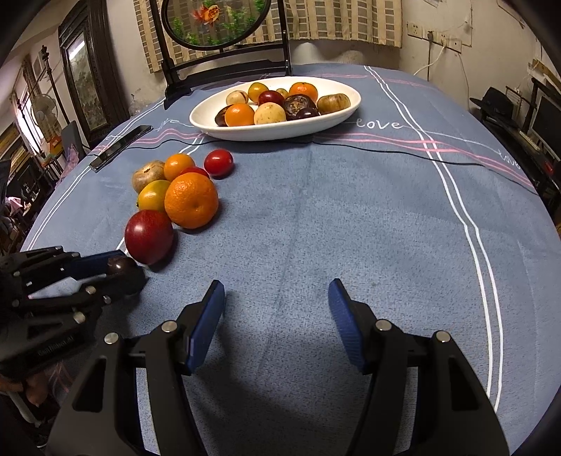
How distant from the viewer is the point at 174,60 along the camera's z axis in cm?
85.2

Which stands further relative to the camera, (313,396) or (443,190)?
(443,190)

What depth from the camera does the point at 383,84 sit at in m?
0.35

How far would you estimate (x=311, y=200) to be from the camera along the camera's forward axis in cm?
17.2

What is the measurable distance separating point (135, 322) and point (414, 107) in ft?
1.52

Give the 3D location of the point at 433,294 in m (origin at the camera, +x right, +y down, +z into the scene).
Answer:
(0.101, 0.042, 0.107)

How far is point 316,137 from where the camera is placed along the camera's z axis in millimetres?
236

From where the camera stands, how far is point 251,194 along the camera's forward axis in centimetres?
19.0

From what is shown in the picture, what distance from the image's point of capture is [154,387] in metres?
0.04

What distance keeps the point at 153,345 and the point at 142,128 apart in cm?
48.4

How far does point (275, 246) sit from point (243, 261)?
0.94 inches

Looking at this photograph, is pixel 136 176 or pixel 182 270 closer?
pixel 182 270

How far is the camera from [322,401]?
8.3cm

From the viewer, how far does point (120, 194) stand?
0.23 m

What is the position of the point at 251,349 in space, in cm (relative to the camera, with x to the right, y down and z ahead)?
(-1.4, 6.7, 10.6)

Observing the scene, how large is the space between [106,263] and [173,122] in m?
0.30
